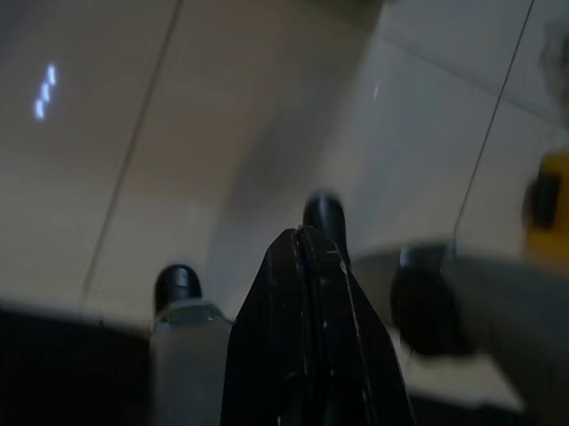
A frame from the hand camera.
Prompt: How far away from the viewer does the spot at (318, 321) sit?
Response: Somewhere near 7.2 centimeters.

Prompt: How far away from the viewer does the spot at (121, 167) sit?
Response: Somewhere near 61.0 centimeters.

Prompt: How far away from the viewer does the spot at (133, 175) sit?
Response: Somewhere near 61.6 centimeters.

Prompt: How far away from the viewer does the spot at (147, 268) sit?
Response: Somewhere near 63.6 centimeters.

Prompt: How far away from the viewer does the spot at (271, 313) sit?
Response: Somewhere near 7.7 centimeters.

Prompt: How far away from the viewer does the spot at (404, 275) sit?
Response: Somewhere near 36.0 centimeters.

